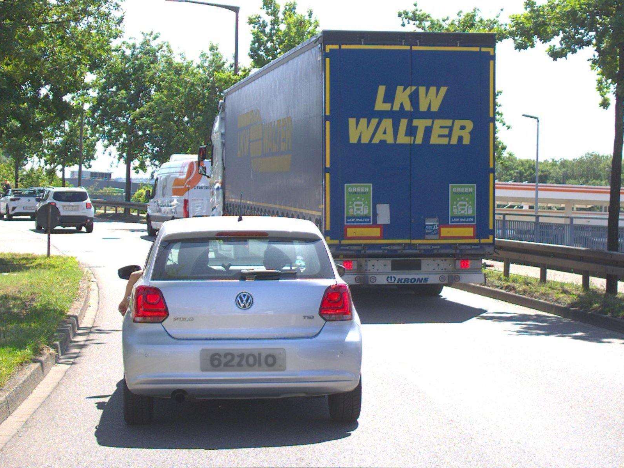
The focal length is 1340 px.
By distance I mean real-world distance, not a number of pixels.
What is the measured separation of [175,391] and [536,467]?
7.73ft

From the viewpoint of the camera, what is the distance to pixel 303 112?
21.8m

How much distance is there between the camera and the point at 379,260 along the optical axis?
75.6ft

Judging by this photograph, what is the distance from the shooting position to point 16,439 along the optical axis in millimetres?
8803

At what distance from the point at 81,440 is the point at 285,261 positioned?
1815 mm

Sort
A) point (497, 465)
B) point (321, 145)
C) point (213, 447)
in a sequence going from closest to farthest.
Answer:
1. point (497, 465)
2. point (213, 447)
3. point (321, 145)

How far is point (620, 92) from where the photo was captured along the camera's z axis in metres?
21.4

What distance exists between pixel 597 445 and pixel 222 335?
2536mm

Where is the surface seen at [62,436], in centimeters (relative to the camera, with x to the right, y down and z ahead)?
(-167, 135, 892)

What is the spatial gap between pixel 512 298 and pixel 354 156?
407 centimetres

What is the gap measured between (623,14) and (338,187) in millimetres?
4888

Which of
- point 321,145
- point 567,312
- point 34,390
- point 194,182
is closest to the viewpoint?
point 34,390

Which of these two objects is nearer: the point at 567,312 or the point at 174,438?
the point at 174,438

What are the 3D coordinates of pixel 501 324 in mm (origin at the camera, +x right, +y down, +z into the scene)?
(2462, 1164, 17392)

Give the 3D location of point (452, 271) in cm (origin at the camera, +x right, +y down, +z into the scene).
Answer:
(206, 54, 1963)

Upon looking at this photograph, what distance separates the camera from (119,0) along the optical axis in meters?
20.4

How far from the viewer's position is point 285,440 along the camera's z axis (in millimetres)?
8780

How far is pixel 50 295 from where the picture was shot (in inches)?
769

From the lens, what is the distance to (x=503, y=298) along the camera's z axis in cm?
2170

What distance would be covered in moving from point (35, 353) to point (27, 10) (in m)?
7.20

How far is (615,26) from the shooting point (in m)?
18.3

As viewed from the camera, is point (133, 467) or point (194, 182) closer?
point (133, 467)
